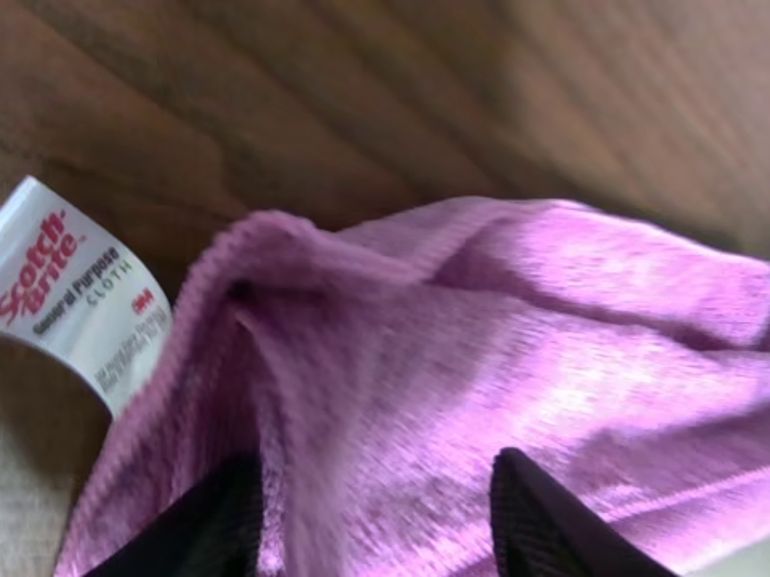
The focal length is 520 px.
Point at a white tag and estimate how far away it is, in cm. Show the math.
Pixel: (47, 282)
Opposite edges: (33, 345), (114, 237)
Size in pixels = √((114 - 33)² + (345 - 237)²) = 135 px
Physical size ≈ 2.1 cm
Depth = focal length · physical size / size in pixels = 520 · 2.1 / 135 = 8.1 cm
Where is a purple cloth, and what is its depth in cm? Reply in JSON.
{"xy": [432, 337], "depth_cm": 12.0}
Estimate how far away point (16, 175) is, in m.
0.075
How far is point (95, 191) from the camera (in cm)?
8.1
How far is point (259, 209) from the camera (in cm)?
9.7
